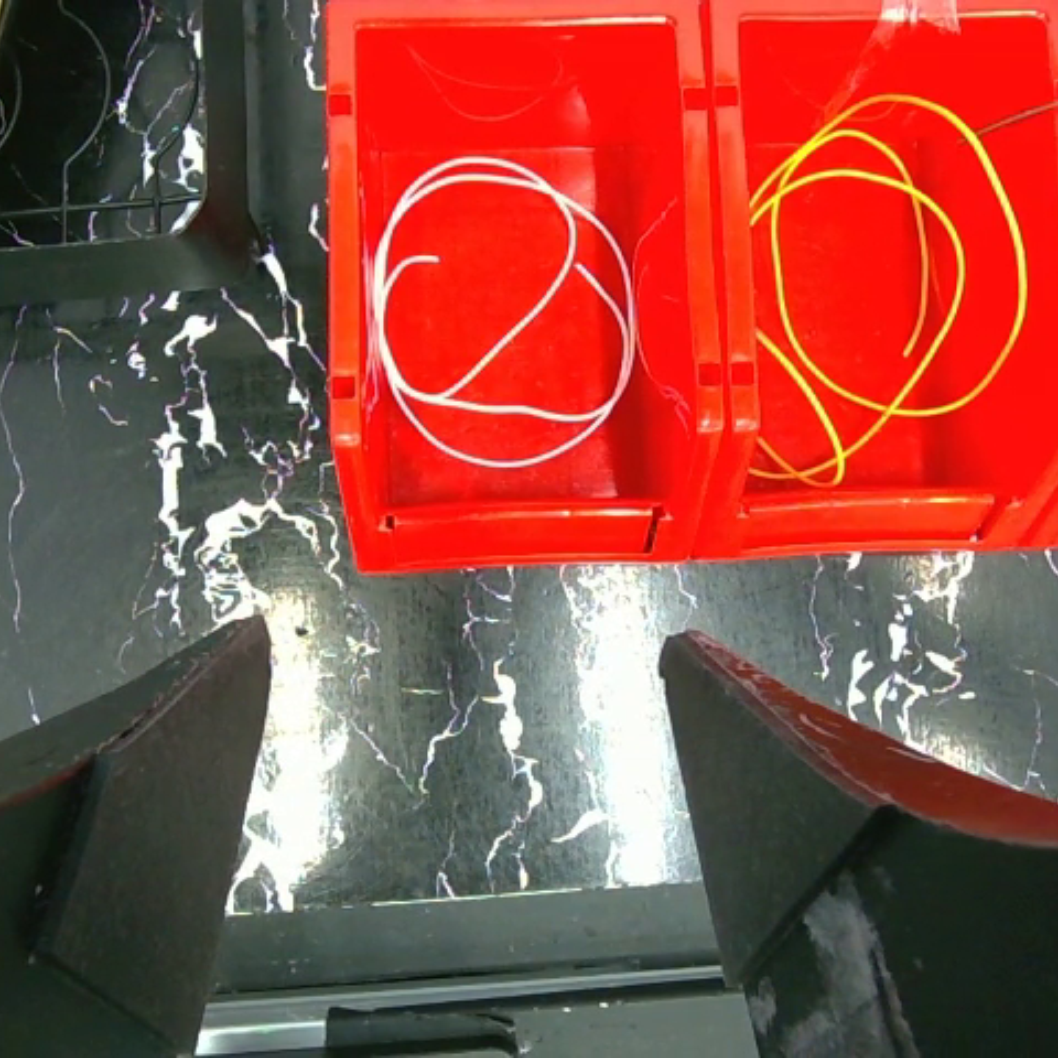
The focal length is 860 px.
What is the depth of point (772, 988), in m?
0.100
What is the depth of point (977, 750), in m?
0.339
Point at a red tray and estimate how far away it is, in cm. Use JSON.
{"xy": [576, 89], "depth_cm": 30.0}
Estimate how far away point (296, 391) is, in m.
0.339
